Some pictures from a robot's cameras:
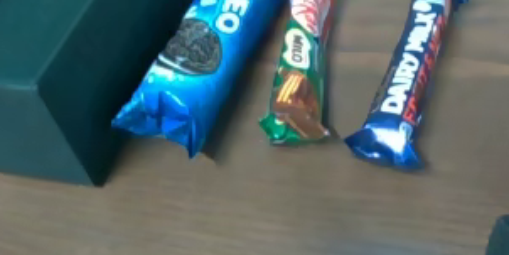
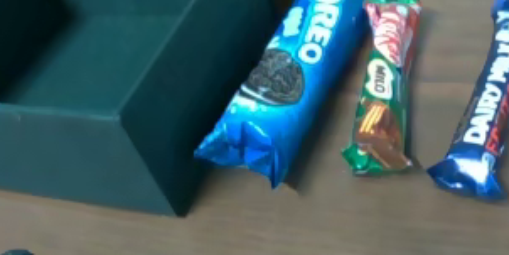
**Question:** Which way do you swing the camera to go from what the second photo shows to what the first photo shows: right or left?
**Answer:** Right.

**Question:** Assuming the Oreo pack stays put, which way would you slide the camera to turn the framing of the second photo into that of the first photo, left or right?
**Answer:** Right.

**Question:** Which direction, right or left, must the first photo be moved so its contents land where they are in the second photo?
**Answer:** Right.

